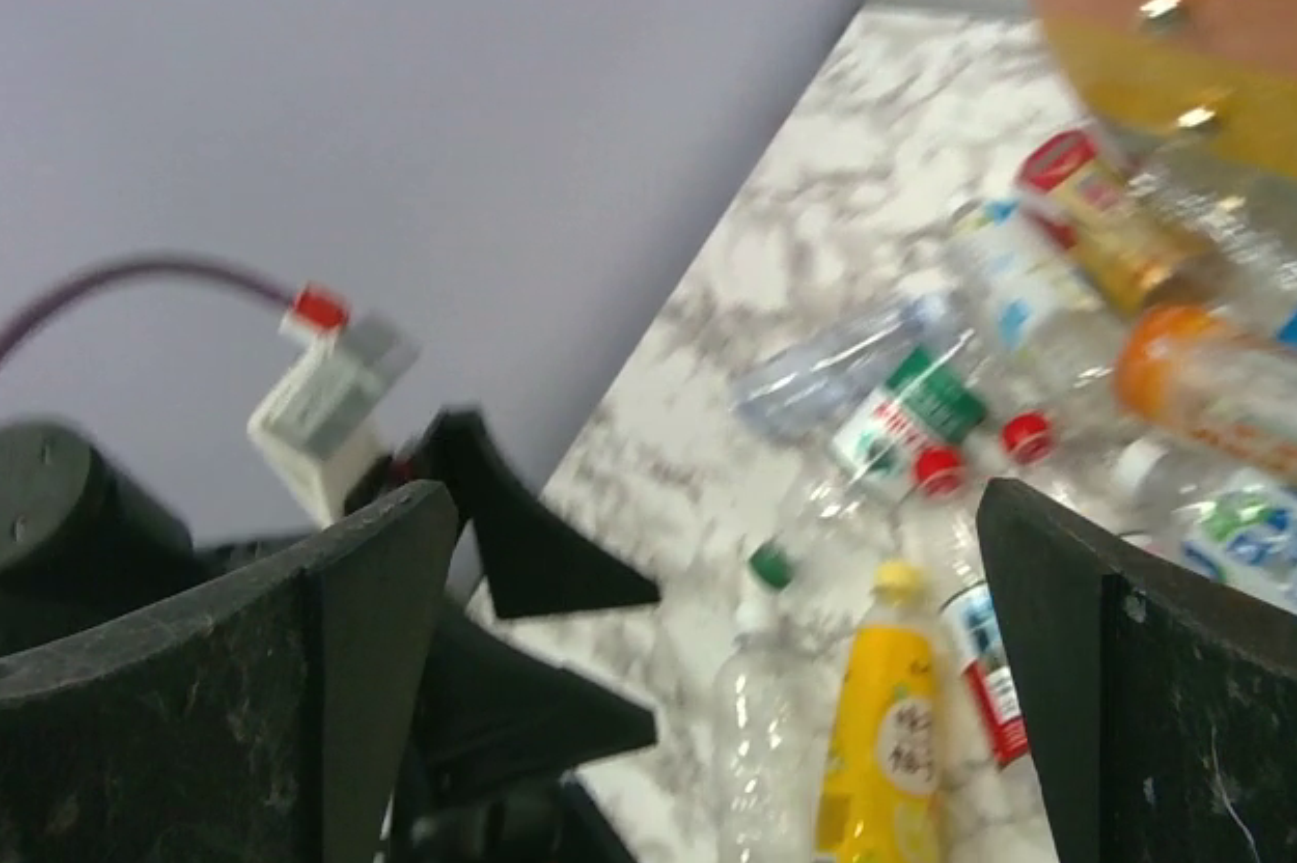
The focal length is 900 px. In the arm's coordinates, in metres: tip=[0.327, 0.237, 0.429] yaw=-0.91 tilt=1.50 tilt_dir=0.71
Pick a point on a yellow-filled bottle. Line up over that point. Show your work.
Yellow-filled bottle: at (876, 832)
Spot straight below the gripper: (1246, 811)
Gap right in the image ≈ -0.168 m
Gap up in the image ≈ 0.000 m
Image right, in the arm's axes = (cos(yaw), sin(yaw)) = (cos(-0.91), sin(-0.91)) = (0.614, -0.790)
Image up, in the arm's axes = (-sin(yaw), cos(yaw)) = (0.790, 0.614)
Move = gap right × image right + gap up × image up = -0.168 × (0.614, -0.790) + 0.000 × (0.790, 0.614) = (-0.103, 0.133) m
Goal = tip + move = (0.327, 0.237) + (-0.103, 0.133) = (0.224, 0.370) m
Distance to move = √((-0.103)² + 0.133²) = 0.168 m
Lined up to begin with (within 0.02 m)? 0.168 ≥ 0.02, so no
